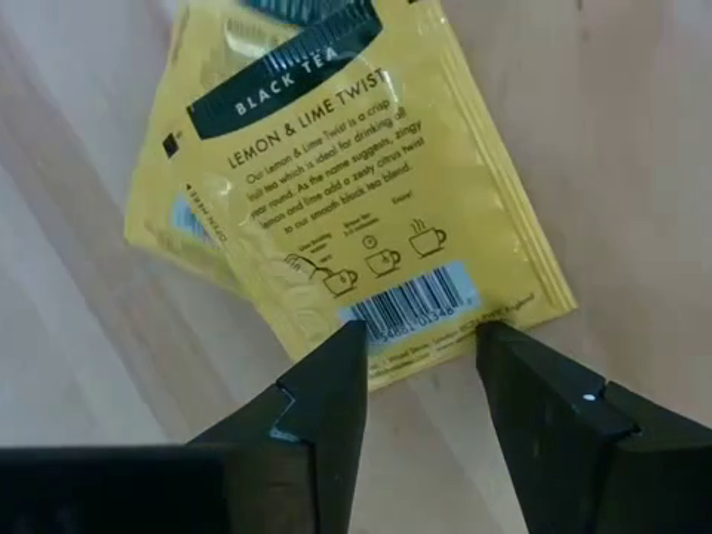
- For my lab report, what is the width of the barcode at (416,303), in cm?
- 1.1 cm
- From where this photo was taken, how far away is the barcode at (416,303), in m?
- 0.101 m
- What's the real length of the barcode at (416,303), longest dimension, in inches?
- 0.9 in
